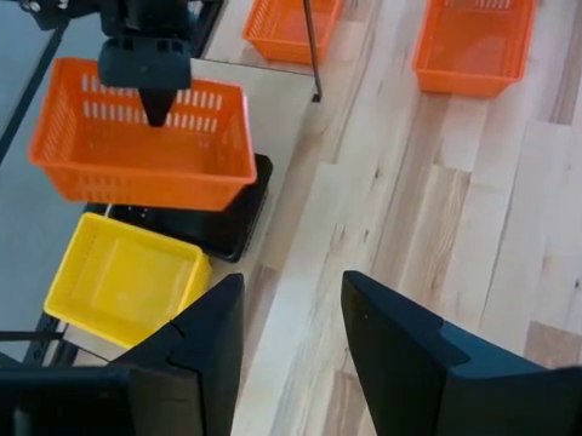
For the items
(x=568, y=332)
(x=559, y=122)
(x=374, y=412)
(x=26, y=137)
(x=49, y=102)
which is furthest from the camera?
(x=26, y=137)

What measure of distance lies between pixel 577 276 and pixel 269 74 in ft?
1.364

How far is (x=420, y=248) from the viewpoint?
460mm

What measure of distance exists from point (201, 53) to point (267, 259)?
1.093ft

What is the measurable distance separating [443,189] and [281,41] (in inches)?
10.78

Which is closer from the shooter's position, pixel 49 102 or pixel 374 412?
pixel 374 412

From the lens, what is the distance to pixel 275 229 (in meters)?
0.494

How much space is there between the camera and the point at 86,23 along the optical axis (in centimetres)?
182.5

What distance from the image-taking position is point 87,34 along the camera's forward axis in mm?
1801

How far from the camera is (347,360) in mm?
438

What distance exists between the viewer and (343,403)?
42.6 cm

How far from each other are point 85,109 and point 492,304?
0.443 meters

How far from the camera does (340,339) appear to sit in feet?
1.463

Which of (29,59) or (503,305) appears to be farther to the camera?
(29,59)

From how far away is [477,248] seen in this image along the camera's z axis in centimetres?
45.1

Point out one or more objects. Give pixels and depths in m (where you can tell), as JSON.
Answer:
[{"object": "held basket", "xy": [146, 138], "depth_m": 0.352}, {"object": "black basket", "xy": [227, 218]}, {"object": "yellow basket", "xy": [126, 277], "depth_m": 0.437}]

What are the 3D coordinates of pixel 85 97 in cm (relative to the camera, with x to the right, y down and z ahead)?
(-17.1, -10.1, 31.2)

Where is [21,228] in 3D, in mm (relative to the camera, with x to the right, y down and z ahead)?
(-1135, 43, 1546)
